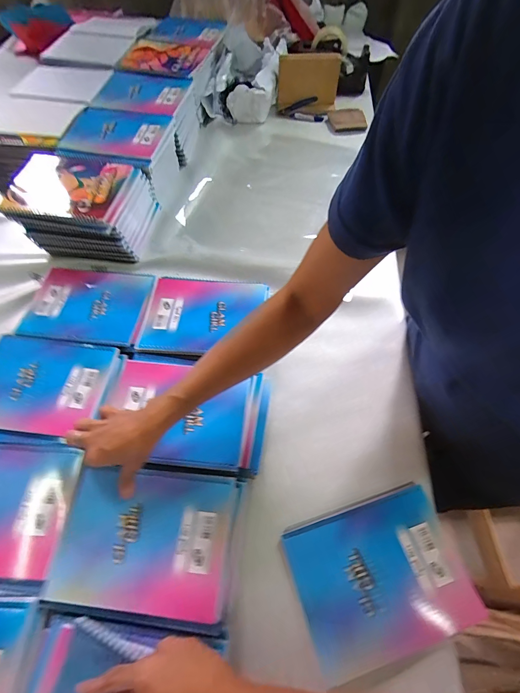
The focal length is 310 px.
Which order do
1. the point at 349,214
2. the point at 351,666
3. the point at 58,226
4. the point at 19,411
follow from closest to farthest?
1. the point at 349,214
2. the point at 351,666
3. the point at 19,411
4. the point at 58,226

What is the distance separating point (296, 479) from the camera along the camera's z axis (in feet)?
1.447

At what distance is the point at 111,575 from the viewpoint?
364mm

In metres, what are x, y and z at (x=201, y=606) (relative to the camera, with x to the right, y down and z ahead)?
(-0.065, 0.290, 0.351)

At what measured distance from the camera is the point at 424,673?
1.119 ft

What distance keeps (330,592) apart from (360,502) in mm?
107

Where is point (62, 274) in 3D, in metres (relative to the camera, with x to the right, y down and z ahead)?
(-0.367, -0.134, 0.585)

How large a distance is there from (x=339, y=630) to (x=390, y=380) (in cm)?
32.6

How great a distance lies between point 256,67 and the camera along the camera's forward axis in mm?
1058

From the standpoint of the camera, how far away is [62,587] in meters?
0.362

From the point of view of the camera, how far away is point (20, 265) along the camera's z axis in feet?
2.088

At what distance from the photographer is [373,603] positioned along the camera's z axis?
363 millimetres

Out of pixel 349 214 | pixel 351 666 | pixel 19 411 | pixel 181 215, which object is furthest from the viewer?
pixel 181 215

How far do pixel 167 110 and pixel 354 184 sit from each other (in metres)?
0.675

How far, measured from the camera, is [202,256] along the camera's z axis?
636 millimetres

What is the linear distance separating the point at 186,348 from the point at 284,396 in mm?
178

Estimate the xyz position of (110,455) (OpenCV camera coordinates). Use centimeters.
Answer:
(-17.2, 12.5, 35.9)

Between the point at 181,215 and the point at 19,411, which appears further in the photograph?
the point at 181,215

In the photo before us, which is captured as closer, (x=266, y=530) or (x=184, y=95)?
(x=266, y=530)

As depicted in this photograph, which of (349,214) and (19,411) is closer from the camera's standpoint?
(349,214)

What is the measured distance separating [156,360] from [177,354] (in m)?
0.035

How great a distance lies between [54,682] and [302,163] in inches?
39.61

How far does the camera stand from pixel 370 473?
1.448ft
